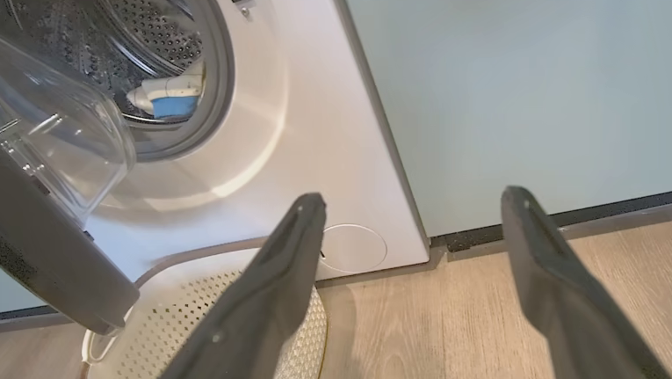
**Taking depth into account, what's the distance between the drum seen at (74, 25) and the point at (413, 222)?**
roughly 21.5 in

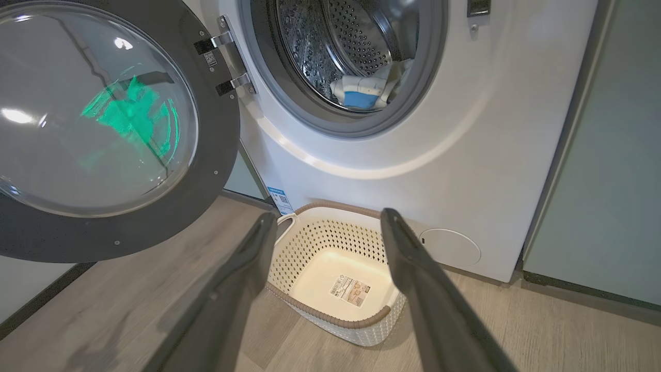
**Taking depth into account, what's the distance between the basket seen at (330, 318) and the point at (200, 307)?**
roughly 13.9 in

